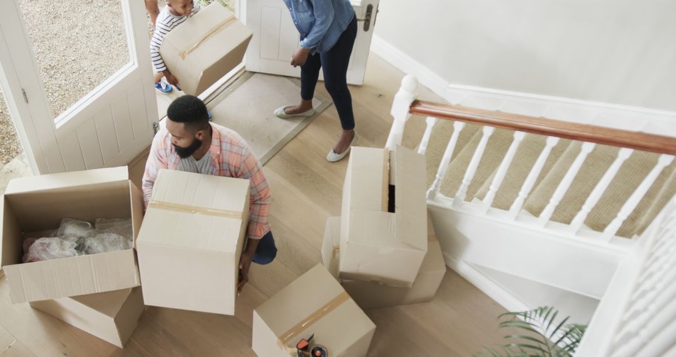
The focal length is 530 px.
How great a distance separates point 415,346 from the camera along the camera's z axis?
8.27 feet

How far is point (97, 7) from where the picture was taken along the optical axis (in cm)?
241

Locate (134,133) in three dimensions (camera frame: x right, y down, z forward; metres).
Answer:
(-1.12, -0.25, 2.93)

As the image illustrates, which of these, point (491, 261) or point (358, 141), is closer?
point (491, 261)

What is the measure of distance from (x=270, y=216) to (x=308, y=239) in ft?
0.81

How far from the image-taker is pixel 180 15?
9.20ft

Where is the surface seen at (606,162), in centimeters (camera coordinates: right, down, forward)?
(142, -8, 281)

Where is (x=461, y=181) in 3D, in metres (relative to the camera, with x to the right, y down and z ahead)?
(0.65, 0.02, 2.80)

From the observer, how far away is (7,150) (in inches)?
111

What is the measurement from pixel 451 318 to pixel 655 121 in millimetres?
1542

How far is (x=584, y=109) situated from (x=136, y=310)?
2.61 m

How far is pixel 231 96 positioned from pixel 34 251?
1.63m

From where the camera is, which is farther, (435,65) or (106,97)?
(435,65)

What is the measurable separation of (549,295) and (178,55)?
7.52ft

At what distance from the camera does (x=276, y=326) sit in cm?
206

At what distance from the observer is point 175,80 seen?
9.42ft

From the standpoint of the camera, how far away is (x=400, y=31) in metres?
3.68

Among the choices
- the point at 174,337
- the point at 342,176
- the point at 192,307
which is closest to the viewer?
the point at 192,307

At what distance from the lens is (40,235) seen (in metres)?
2.25

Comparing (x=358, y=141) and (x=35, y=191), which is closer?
(x=35, y=191)

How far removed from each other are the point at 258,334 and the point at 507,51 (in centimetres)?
221

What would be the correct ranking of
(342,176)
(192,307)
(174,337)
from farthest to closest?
(342,176), (174,337), (192,307)

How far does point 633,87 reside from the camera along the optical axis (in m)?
2.86
